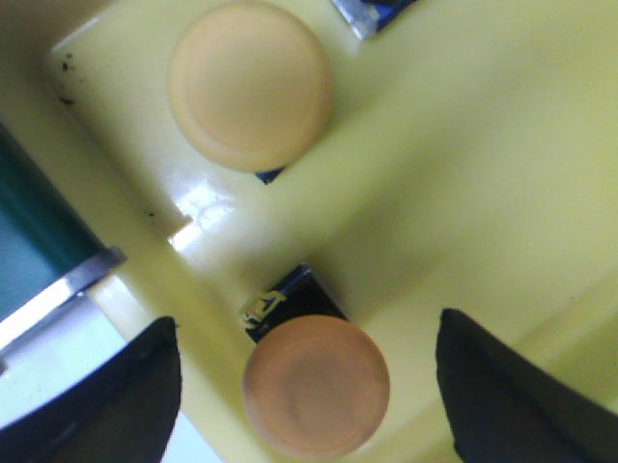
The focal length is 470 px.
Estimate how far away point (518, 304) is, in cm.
20.4
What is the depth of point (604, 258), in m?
0.205
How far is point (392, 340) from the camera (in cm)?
20.1
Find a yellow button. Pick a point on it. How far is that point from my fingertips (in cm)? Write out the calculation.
Where the fingertips would meet: at (318, 350), depth ≈ 11.7 cm
Yellow button: at (252, 79), depth ≈ 11.5 cm
Ahead = object depth − fingertip depth = 11.5 − 11.7 = -0.2 cm
Right of the fingertips ≈ -1.6 cm
Down from the fingertips ≈ -6.6 cm
Total distance = √(ahead² + right² + down²) = √((-0.2)² + (-1.6)² + (-6.6)²) = 6.8 cm
